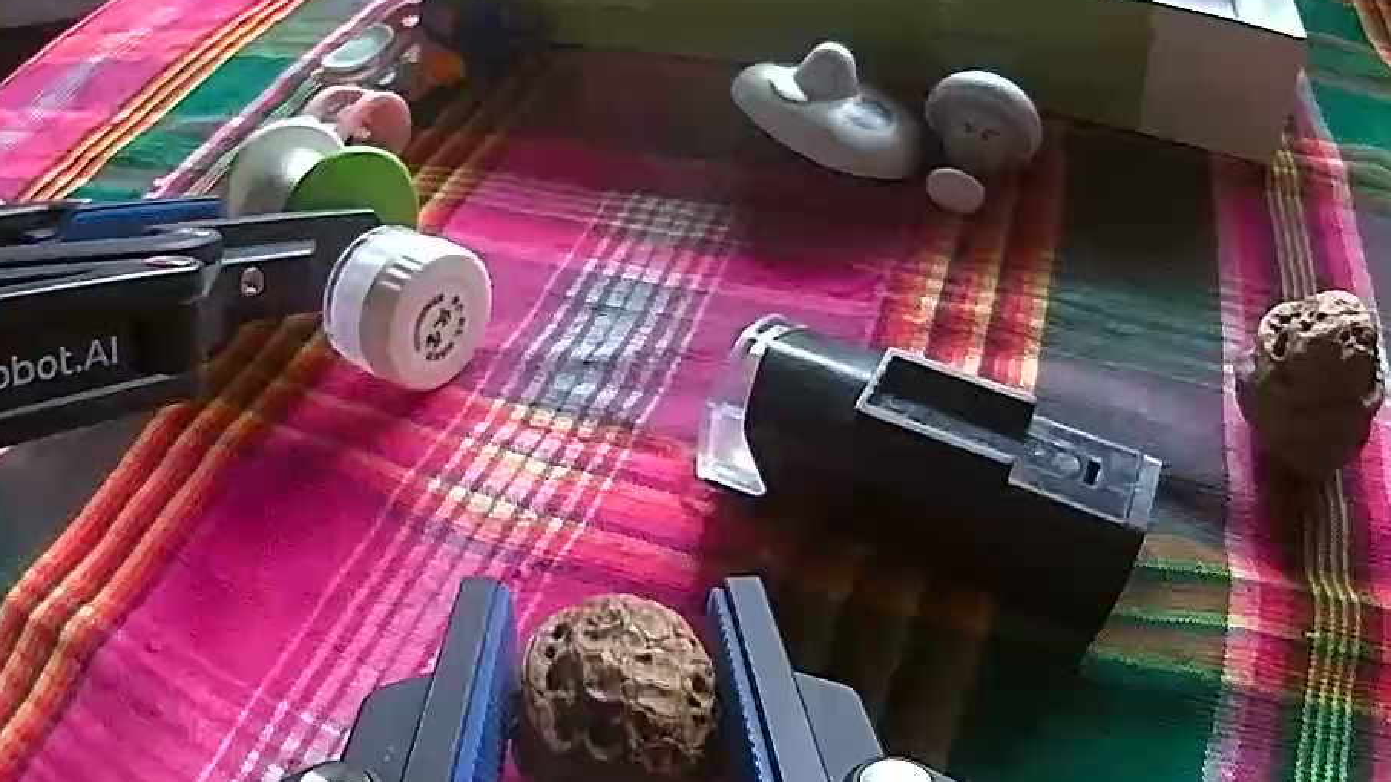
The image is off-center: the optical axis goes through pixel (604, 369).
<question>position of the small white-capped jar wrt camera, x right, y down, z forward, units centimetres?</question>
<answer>(-3.3, -1.1, 15.9)</answer>
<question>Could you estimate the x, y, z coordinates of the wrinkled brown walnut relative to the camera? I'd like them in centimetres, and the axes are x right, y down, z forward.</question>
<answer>(0.2, 3.8, 9.8)</answer>
